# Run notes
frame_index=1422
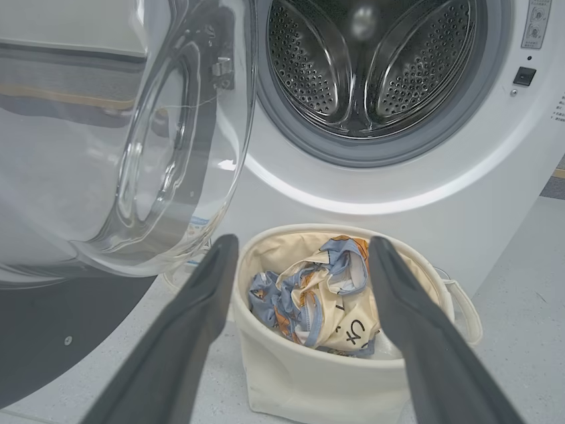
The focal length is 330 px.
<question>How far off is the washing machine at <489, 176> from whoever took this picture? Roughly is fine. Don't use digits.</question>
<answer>forty-five centimetres</answer>
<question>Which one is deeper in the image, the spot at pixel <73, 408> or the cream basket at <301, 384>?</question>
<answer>the spot at pixel <73, 408></answer>
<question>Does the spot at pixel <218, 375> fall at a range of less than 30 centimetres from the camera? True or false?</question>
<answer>false</answer>
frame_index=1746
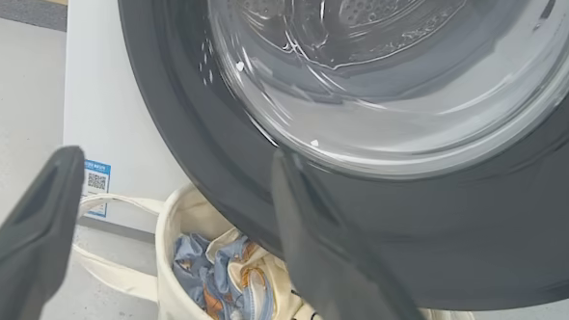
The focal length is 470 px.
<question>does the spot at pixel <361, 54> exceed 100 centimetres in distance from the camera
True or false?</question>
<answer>false</answer>
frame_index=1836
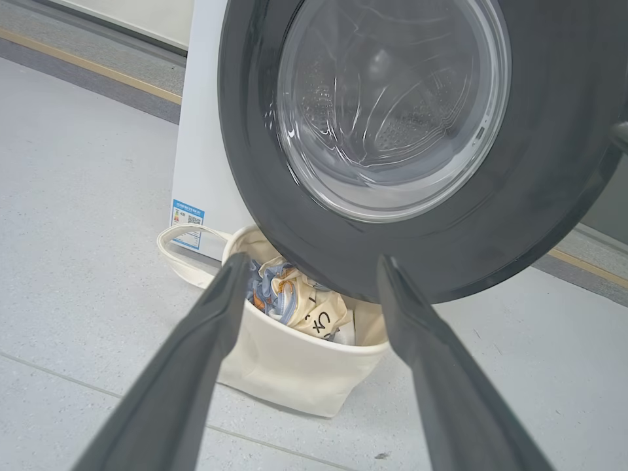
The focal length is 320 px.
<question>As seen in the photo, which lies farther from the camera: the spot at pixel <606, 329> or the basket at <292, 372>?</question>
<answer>the spot at pixel <606, 329></answer>
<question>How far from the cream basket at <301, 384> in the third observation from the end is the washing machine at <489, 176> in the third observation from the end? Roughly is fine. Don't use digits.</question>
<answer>forty centimetres</answer>
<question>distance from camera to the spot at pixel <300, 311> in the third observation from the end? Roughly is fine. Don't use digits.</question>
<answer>forty-six centimetres</answer>
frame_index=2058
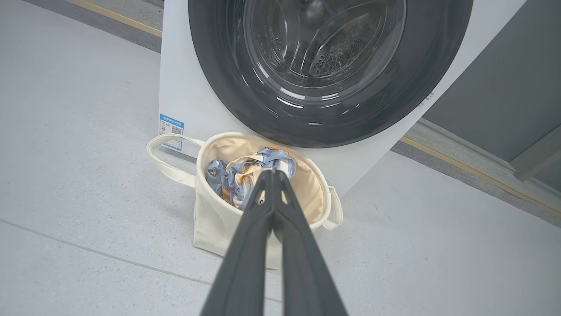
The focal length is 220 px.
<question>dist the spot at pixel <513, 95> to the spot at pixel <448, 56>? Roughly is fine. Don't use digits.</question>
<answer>one hundred fifty-two centimetres</answer>
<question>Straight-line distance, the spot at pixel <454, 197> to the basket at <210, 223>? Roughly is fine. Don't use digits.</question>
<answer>one hundred thirty-one centimetres</answer>
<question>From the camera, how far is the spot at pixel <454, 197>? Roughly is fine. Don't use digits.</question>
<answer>one hundred fourteen centimetres</answer>
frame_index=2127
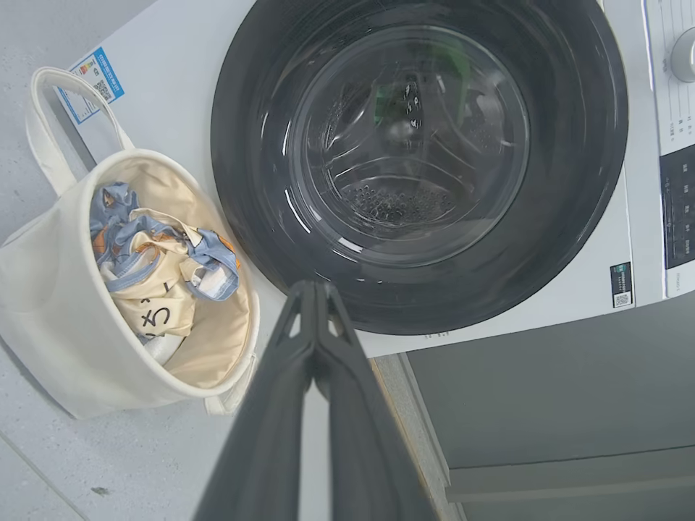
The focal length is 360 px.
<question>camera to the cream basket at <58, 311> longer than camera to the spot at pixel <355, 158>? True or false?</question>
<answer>false</answer>
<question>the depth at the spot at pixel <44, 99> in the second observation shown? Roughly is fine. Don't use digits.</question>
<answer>ninety-four centimetres</answer>
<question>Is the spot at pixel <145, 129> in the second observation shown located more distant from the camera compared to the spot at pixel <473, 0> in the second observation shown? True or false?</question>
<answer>true</answer>
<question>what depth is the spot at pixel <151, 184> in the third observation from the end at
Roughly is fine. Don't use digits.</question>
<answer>ninety-two centimetres</answer>
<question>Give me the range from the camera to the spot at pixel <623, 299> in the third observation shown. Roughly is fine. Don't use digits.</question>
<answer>one hundred twenty-seven centimetres</answer>
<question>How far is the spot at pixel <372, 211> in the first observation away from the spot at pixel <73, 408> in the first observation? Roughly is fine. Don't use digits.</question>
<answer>fifty-six centimetres</answer>
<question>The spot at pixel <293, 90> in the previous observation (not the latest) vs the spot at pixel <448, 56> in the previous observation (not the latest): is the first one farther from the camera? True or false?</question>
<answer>true</answer>
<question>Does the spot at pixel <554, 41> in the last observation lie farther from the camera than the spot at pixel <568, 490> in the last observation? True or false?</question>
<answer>false</answer>
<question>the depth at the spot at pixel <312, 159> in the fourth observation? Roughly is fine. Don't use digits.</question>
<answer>sixty-one centimetres</answer>
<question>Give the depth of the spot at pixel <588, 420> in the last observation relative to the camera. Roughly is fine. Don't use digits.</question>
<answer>one hundred sixty-three centimetres</answer>
